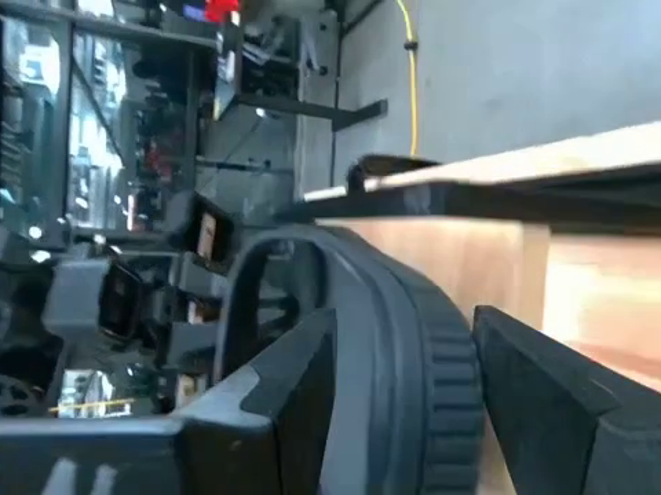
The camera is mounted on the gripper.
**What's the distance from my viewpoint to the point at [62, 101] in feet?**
10.9 feet

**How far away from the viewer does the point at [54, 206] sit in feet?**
11.1 feet

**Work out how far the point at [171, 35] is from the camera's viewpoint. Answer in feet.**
11.0 feet

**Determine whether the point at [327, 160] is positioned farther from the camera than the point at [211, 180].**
no

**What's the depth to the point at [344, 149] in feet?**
9.2 feet

